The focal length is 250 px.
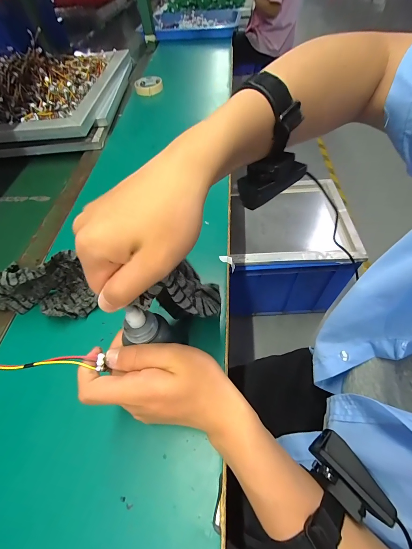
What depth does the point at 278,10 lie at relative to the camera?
158.0 cm

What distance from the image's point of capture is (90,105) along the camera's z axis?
624 millimetres

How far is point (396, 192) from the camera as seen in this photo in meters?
1.268

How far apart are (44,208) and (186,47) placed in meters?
0.971

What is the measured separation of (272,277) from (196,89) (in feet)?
2.415

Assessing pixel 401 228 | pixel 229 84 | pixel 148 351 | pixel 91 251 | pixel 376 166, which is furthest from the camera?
pixel 401 228

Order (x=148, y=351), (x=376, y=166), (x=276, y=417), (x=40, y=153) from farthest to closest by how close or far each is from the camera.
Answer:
(x=376, y=166)
(x=40, y=153)
(x=276, y=417)
(x=148, y=351)

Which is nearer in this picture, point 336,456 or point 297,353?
point 336,456

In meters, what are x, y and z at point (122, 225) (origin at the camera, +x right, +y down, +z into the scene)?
(-0.052, -0.030, 0.155)

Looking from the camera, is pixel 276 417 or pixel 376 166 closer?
pixel 276 417

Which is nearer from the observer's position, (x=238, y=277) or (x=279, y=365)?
(x=279, y=365)

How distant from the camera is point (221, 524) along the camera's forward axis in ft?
0.721

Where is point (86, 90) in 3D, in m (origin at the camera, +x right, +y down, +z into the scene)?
(-0.315, -0.485, 0.661)

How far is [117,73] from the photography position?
0.774 meters

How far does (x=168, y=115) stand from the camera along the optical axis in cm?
80.7

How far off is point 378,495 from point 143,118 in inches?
37.10

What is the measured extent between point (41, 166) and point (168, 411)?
0.698m

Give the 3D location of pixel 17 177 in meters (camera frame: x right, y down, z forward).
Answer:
(-0.467, -0.240, 0.622)

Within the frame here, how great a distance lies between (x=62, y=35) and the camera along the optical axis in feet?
4.130

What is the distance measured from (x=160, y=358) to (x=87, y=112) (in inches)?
25.71

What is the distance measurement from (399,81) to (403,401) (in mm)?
317

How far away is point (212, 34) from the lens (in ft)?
3.486

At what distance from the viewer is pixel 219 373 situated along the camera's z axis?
0.228m
